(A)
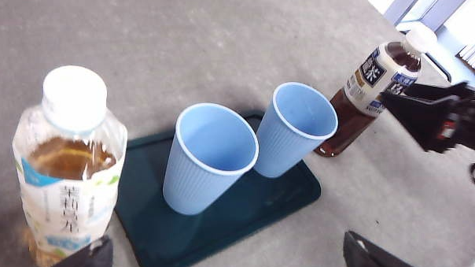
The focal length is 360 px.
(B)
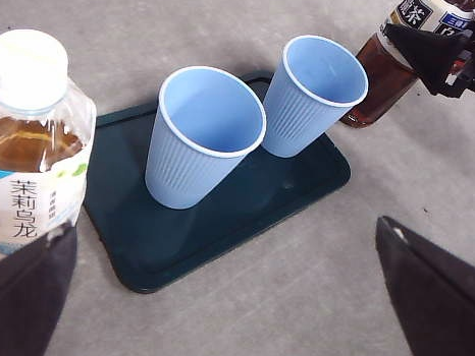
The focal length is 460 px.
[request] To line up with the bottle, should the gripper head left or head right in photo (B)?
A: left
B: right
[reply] A: left
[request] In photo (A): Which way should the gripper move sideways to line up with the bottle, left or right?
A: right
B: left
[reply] B: left
